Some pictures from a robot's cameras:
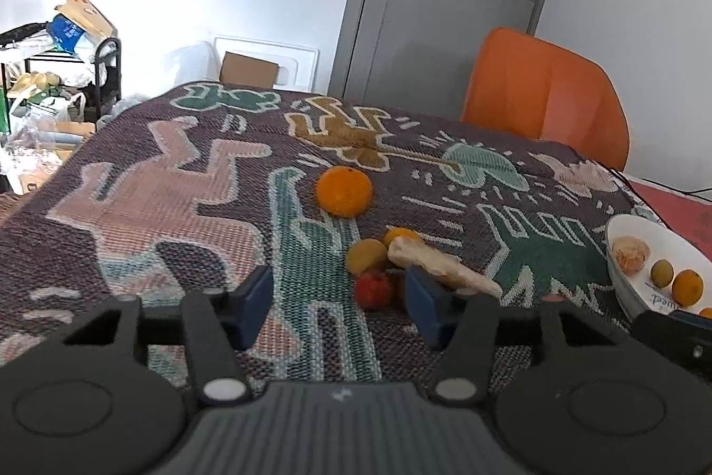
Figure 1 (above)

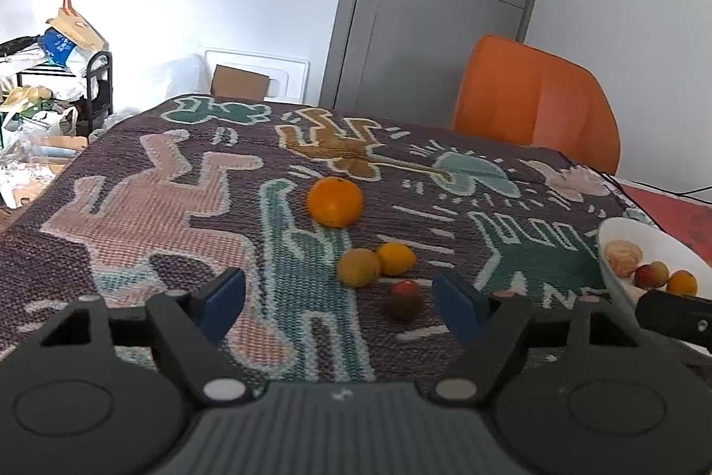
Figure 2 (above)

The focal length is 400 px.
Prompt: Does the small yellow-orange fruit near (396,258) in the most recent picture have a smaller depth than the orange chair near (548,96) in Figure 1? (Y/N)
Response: Y.

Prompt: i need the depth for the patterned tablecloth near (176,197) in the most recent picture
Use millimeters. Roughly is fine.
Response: Approx. 294 millimeters.

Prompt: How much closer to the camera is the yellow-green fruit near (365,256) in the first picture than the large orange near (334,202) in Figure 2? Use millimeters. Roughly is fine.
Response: 51 millimeters.

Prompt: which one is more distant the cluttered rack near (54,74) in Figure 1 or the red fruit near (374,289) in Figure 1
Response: The cluttered rack.

